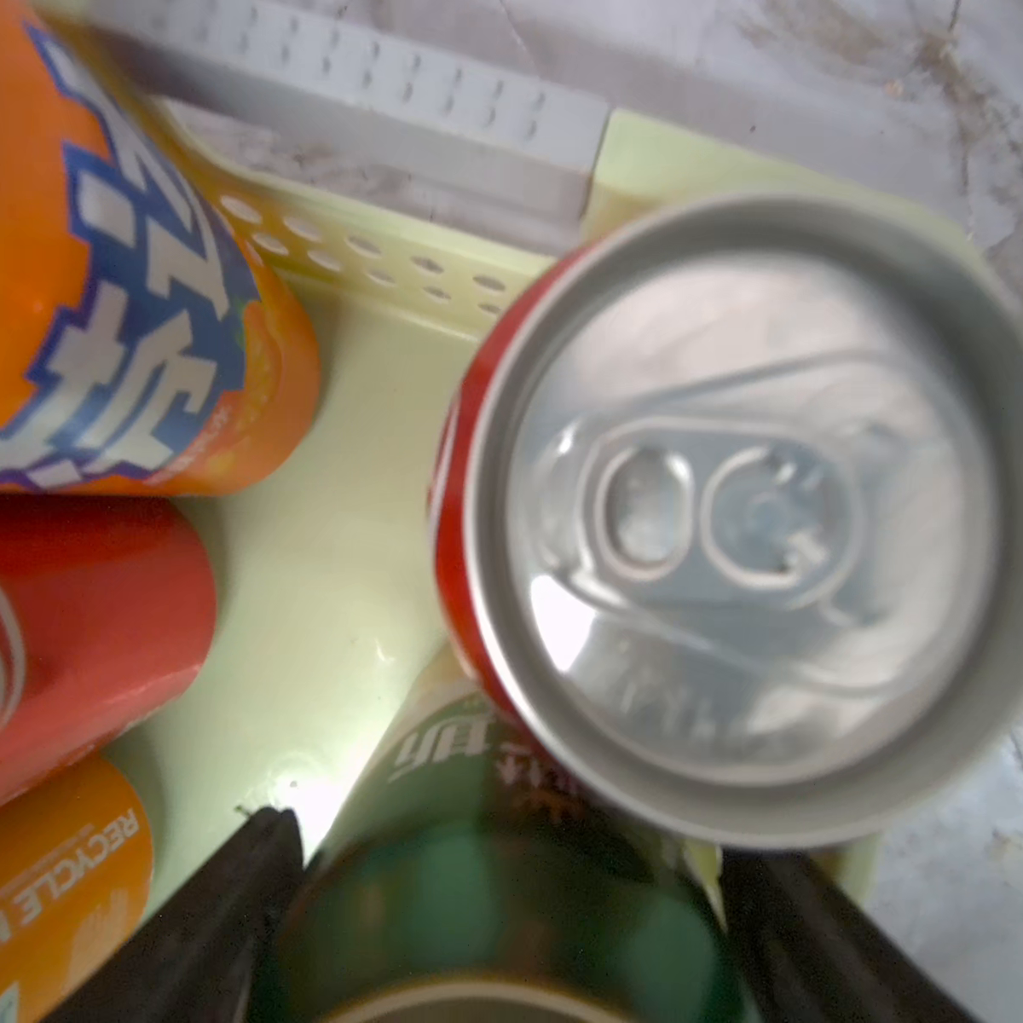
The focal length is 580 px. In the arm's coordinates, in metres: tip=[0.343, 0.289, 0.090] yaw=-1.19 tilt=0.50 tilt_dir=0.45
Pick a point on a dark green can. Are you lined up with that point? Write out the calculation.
Dark green can: at (502, 921)
Where the gripper would land: (524, 705)
Error right in the image ≈ 0.000 m
Error up in the image ≈ 0.011 m (measured parallel to the ground, though from here the point appears below the landing spot)
Image right, in the arm's axes = (cos(yaw), sin(yaw)) = (cos(-1.19), sin(-1.19)) = (0.372, -0.928)
Image up, in the arm's axes = (-sin(yaw), cos(yaw)) = (0.928, 0.372)
Move = error right × image right + error up × image up = 0.000 × (0.372, -0.928) + 0.011 × (0.928, 0.372) = (0.010, 0.004) m
Target = tip + move = (0.343, 0.289) + (0.010, 0.004) = (0.353, 0.293) m
Length of the move = √(0.010² + 0.004²) = 0.011 m
Lined up (within 0.02 m)? 0.011 < 0.02, so yes
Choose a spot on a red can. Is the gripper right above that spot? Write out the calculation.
Red can: at (750, 514)
Where the gripper would land: (524, 705)
Error right in the image ≈ 0.022 m
Error up in the image ≈ 0.048 m
Image right, in the arm's axes = (cos(yaw), sin(yaw)) = (cos(-1.19), sin(-1.19)) = (0.372, -0.928)
Image up, in the arm's axes = (-sin(yaw), cos(yaw)) = (0.928, 0.372)
Move = error right × image right + error up × image up = 0.022 × (0.372, -0.928) + 0.048 × (0.928, 0.372) = (0.053, -0.003) m
Target = tip + move = (0.343, 0.289) + (0.053, -0.003) = (0.396, 0.286) m
Length of the move = √(0.053² + (-0.003)²) = 0.053 m
Lined up (within 0.02 m)? 0.053 ≥ 0.02, so no
